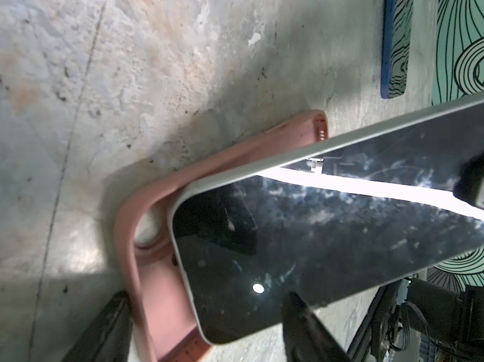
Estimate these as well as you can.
Is the pink case near (171,344) to the right of the phone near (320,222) or to the left of it, in the image? Format: JSON
Answer: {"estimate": "left"}
Should the phone go down or up in the frame in order to reach the pink case near (171,344)? Format: JSON
Answer: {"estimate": "down"}
